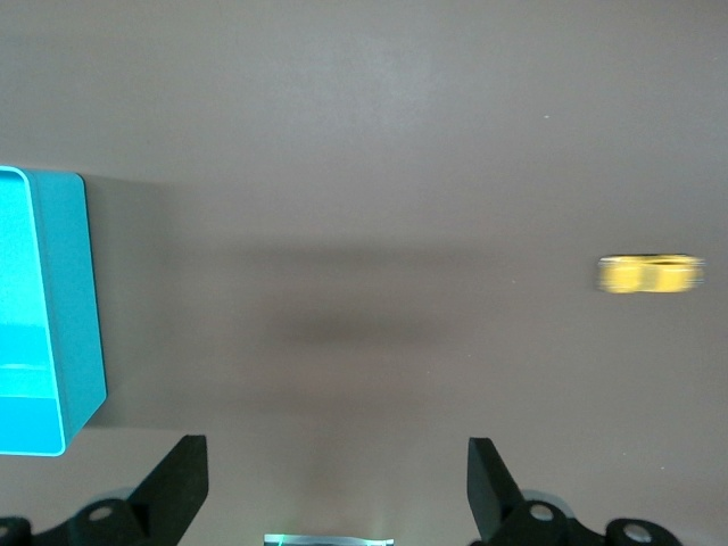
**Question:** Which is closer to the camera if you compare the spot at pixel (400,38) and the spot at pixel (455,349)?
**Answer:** The spot at pixel (400,38).

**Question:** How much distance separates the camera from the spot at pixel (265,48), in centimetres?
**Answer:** About 46.7 centimetres.

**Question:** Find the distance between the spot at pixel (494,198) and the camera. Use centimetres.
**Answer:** About 51.5 centimetres.

